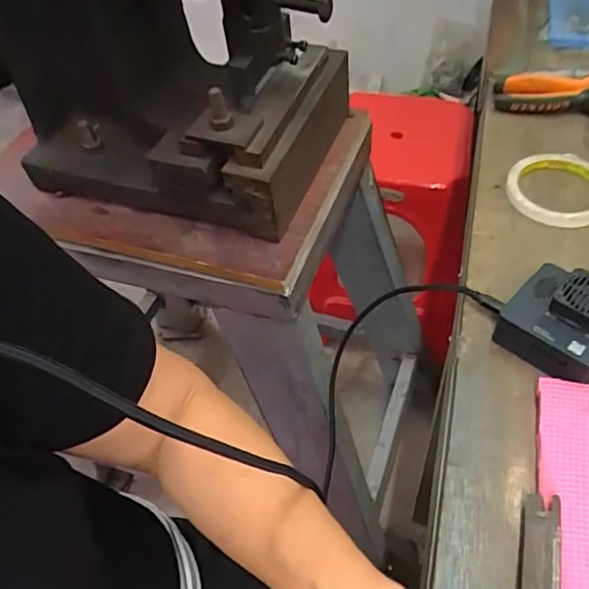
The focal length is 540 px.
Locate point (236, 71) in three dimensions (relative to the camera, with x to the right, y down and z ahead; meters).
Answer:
(-0.052, -0.208, 0.535)

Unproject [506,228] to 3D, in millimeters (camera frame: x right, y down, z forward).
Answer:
(191, -59, 476)

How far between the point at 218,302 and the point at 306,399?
166 millimetres

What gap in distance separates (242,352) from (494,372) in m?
0.326

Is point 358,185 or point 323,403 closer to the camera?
point 323,403

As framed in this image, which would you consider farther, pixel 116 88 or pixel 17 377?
pixel 116 88

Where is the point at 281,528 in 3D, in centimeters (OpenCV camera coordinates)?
(-0.7, 13.2, 29.4)

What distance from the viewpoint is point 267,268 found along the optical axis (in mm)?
523

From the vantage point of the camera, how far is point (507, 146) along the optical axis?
55.0 cm

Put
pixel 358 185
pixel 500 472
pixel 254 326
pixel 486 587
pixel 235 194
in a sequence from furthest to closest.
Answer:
pixel 358 185 → pixel 254 326 → pixel 235 194 → pixel 500 472 → pixel 486 587

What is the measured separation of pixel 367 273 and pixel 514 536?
55.4cm

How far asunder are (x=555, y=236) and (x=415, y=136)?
0.587m

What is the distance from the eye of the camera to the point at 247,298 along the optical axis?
556 millimetres

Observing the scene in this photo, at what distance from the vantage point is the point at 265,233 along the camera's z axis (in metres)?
0.542

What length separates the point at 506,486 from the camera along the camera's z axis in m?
0.332

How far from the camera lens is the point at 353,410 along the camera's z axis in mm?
1040

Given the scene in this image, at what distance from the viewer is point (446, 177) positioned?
1030 mm

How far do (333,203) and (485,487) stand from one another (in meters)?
0.372

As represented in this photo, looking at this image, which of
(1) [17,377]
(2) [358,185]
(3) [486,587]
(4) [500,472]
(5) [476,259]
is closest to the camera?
(1) [17,377]

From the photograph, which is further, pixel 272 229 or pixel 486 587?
pixel 272 229

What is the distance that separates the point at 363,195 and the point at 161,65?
29.7 cm

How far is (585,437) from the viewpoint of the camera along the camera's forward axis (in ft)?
1.095

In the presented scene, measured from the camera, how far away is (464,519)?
0.323 m
